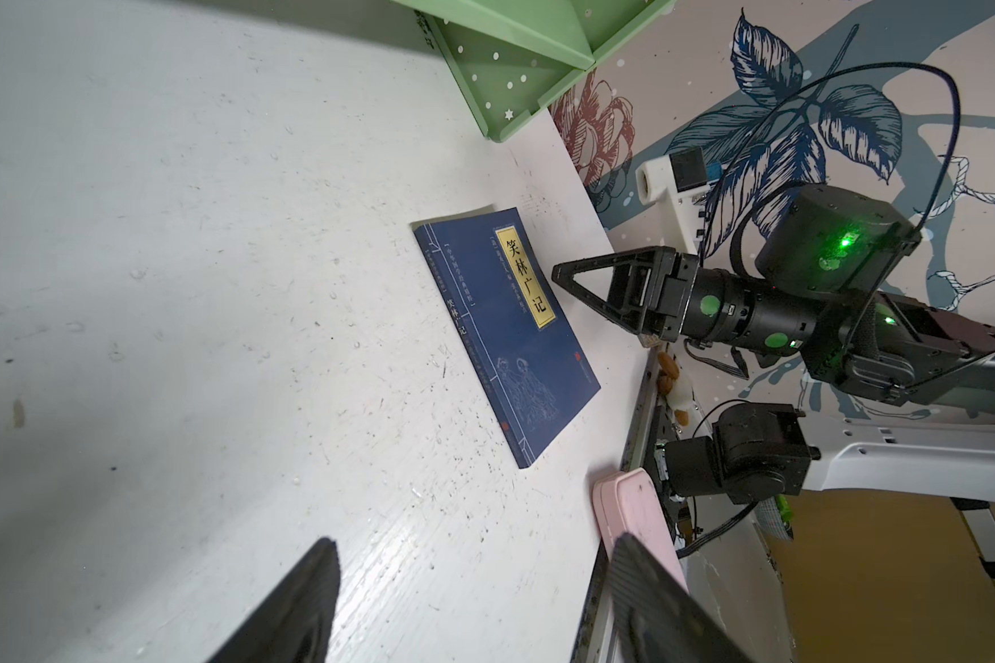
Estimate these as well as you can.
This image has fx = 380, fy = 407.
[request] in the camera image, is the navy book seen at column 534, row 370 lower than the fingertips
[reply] no
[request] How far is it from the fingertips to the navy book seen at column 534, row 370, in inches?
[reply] 9.5in
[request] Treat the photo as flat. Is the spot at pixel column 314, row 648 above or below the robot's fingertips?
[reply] below
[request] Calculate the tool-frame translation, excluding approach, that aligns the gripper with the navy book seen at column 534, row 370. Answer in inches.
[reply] right by 2.2in and down by 3.4in
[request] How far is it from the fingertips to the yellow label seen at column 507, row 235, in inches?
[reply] 11.7in
